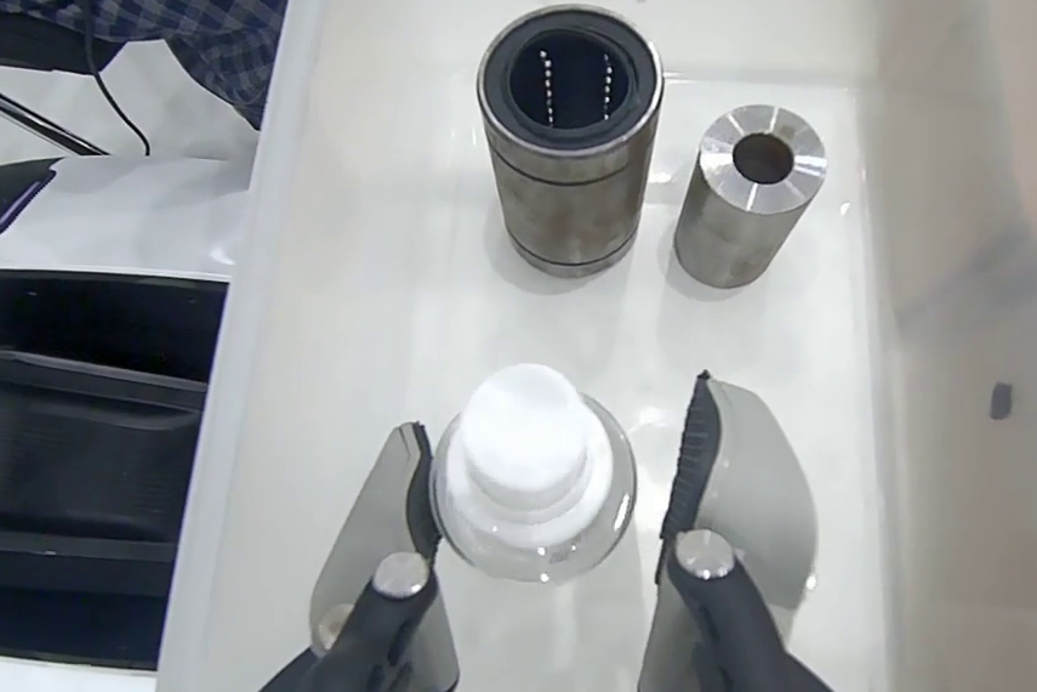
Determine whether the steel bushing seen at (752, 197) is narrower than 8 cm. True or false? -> True.
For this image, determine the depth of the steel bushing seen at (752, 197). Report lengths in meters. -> 0.169 m.
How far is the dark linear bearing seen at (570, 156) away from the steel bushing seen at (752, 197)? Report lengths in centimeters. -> 5.7 cm.
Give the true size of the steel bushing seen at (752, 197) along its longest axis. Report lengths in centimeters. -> 6.1 cm.
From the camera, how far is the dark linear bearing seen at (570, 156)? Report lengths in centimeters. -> 15.2 cm.
